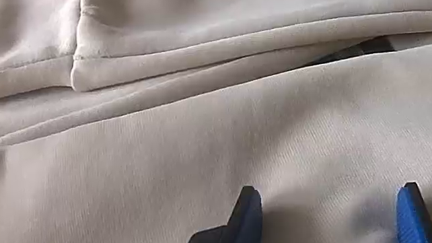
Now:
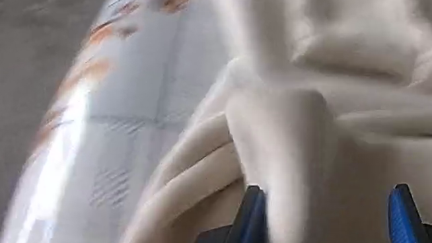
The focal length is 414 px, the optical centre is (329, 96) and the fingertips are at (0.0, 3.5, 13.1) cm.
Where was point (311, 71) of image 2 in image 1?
out of view
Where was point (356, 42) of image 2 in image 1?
[12, 67]
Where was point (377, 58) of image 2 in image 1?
[28, 77]
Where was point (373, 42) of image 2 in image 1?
[28, 60]
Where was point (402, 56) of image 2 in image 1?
[57, 64]
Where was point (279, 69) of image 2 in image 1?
out of view
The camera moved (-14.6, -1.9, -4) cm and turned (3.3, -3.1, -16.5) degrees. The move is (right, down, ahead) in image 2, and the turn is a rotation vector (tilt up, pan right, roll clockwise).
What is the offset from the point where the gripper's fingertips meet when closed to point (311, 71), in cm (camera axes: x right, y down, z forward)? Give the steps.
In image 1: out of view, so can't triangulate
Depth by eye ≈ 18.9 cm
Right of the camera = (x - centre x) × depth / focal length = (311 - 329) × 18.9 / 414 = -0.8 cm
Down from the camera = (y - centre y) × depth / focal length = (71 - 96) × 18.9 / 414 = -1.1 cm
From the fingertips = (right, down, depth) - fingertips = (-0.8, -1.1, 18.9) - (0.0, 3.5, 13.1) = (-0.8, -4.6, 5.8) cm
Between the fingers? no
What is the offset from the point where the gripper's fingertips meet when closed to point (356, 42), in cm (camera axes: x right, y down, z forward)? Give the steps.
In image 1: (12, 67)
Lens distortion: too large to triangulate
Depth by eye ≈ 20.2 cm
Right of the camera = (x - centre x) × depth / focal length = (356 - 329) × 20.2 / 414 = 1.3 cm
Down from the camera = (y - centre y) × depth / focal length = (42 - 96) × 20.2 / 414 = -2.6 cm
From the fingertips = (right, down, depth) - fingertips = (1.3, -2.6, 20.2) - (0.0, 3.5, 13.1) = (1.3, -6.1, 7.1) cm
Between the fingers? no
